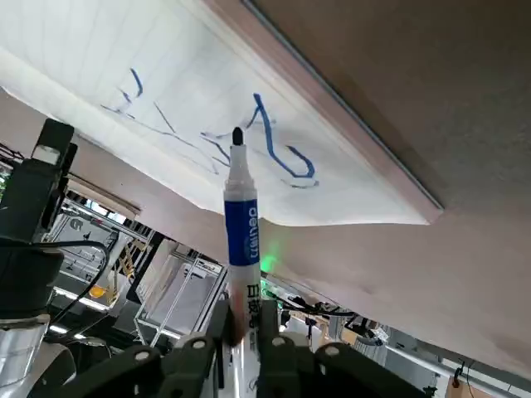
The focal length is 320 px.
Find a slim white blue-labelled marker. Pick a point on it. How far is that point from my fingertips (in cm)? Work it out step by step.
Where the fingertips would meet: at (248, 312), depth ≈ 15.6 cm
Slim white blue-labelled marker: at (241, 191), depth ≈ 12.1 cm
Forward = object depth - fingertip depth = 12.1 - 15.6 = -3.5 cm
Right of the fingertips ≈ -0.1 cm
Down from the fingertips ≈ -5.8 cm
Distance = √(forward² + right² + down²) = √((-3.5)² + (-0.1)² + (-5.8)²) = 6.8 cm
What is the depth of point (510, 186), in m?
0.12
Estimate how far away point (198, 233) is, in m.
0.72
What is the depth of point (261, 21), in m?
0.09
